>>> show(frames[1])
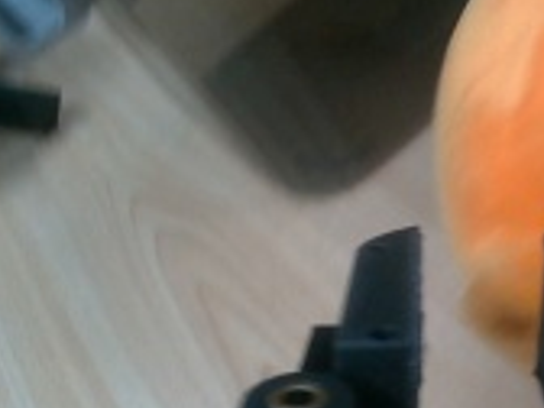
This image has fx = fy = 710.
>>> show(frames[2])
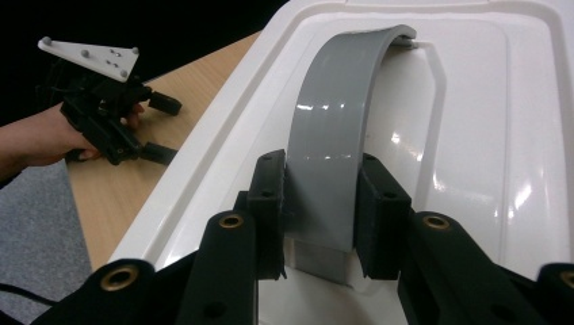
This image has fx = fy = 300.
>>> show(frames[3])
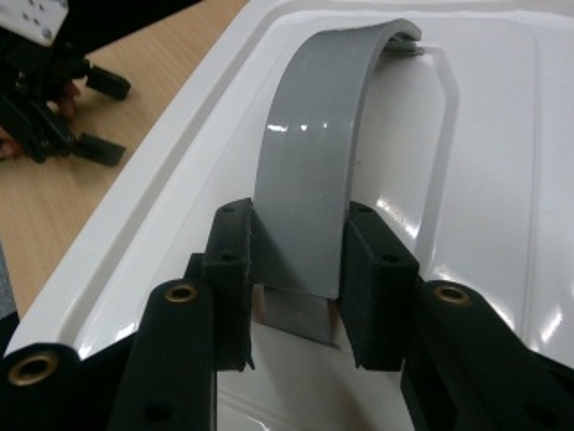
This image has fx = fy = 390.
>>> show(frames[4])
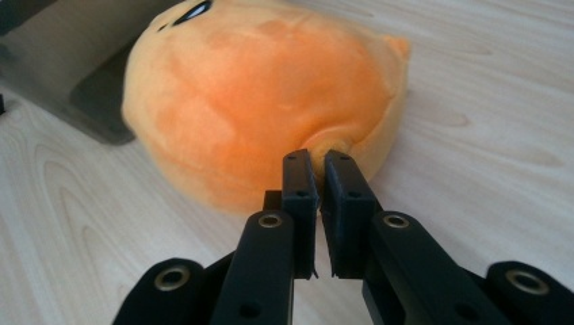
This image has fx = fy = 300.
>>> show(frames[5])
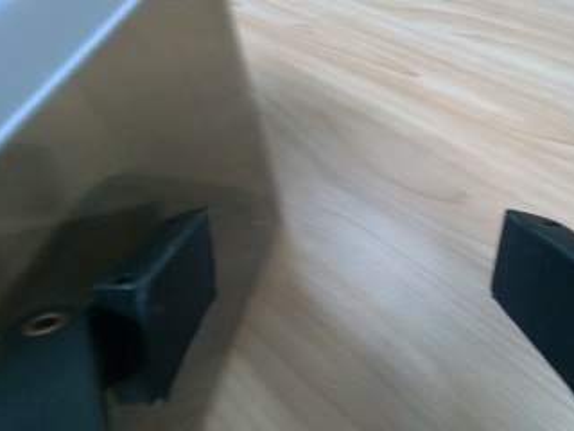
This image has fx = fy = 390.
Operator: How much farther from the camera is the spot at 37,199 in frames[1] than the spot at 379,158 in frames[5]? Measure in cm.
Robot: 15.3
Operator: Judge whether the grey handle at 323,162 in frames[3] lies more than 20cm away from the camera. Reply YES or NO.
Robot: NO
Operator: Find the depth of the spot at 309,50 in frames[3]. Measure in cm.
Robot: 13.4
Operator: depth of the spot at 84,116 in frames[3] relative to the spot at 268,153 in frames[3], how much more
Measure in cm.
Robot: 27.5
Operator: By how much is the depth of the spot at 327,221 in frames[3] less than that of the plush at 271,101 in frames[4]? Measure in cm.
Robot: 2.6
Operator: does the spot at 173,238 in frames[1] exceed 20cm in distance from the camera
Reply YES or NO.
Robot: YES
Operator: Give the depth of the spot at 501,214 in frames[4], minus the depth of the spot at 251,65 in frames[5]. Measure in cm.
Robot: -11.3
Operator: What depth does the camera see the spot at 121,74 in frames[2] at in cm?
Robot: 28.6
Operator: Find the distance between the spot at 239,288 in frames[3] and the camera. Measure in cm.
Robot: 7.7
